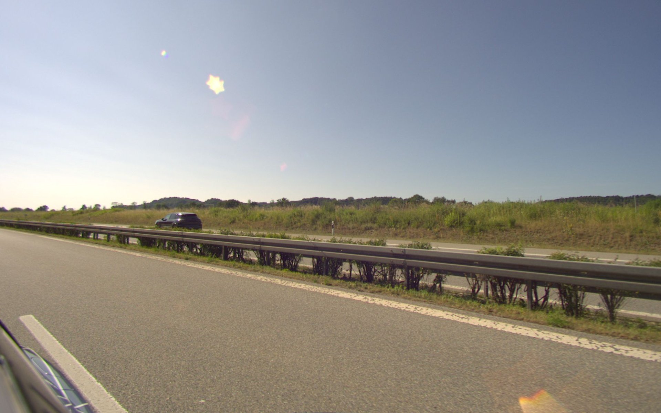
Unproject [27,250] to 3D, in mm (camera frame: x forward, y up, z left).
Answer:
(13638, -1727, 11851)

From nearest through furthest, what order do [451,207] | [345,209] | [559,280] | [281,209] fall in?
1. [559,280]
2. [451,207]
3. [345,209]
4. [281,209]

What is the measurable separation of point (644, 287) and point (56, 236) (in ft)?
85.8

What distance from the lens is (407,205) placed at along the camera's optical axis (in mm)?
29910

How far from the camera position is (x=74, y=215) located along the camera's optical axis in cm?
7521

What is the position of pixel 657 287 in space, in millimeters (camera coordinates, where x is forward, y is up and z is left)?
(3915, -917, -3785)

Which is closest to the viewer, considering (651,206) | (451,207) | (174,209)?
(651,206)

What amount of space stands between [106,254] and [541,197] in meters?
24.3

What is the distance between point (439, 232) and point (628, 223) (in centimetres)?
983

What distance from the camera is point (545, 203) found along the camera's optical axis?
75.1ft

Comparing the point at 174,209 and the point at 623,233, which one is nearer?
the point at 623,233

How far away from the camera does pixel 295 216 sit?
33.5m

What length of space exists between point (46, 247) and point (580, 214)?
1100 inches

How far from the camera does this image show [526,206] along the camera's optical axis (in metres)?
23.1

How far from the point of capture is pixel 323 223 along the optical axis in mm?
30158

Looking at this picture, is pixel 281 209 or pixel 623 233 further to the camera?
pixel 281 209

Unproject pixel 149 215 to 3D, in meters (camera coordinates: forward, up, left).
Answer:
(54.80, -1.66, 28.06)

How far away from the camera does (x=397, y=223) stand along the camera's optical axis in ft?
85.8

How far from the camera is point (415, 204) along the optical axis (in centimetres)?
2951

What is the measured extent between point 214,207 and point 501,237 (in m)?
38.3

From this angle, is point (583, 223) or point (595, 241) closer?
point (595, 241)

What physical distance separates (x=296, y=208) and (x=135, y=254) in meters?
25.5

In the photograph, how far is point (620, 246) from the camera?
16.9 m
